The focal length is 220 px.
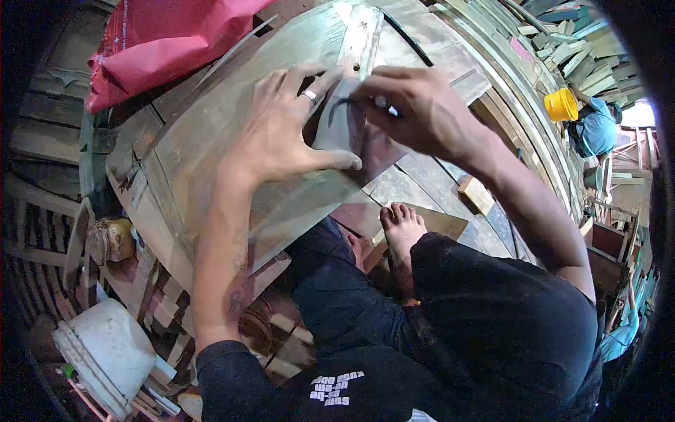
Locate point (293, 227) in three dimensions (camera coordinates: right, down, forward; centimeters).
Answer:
(-5.4, 1.6, 28.3)

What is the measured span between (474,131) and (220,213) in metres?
0.262

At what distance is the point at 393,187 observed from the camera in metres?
0.966

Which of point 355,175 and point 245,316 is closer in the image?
point 355,175

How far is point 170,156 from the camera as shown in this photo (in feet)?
0.803

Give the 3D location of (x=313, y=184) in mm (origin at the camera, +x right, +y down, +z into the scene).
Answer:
(-26, -39, 269)

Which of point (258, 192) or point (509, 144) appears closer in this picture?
point (258, 192)

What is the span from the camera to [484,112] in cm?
83.1

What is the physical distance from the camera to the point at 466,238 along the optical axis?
19.33 inches

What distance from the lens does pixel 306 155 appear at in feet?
0.707

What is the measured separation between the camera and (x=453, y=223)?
1.787 feet

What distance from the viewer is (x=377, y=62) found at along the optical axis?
23.4 cm

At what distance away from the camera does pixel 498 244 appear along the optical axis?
1043 mm

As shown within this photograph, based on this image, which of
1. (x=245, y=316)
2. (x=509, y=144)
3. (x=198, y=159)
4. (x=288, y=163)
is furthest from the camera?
(x=509, y=144)

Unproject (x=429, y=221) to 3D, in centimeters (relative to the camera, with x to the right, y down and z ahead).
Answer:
(30.9, 1.8, 65.8)

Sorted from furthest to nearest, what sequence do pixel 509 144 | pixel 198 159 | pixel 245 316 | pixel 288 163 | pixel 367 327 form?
pixel 509 144 → pixel 245 316 → pixel 367 327 → pixel 198 159 → pixel 288 163

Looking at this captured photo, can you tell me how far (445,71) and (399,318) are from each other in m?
0.412

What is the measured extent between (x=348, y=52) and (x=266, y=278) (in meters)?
0.339

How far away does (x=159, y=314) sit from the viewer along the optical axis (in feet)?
1.382

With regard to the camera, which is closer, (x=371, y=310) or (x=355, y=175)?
(x=355, y=175)

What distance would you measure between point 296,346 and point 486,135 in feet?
4.251

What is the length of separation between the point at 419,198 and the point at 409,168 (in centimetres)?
15.3

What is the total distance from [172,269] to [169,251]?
34 mm
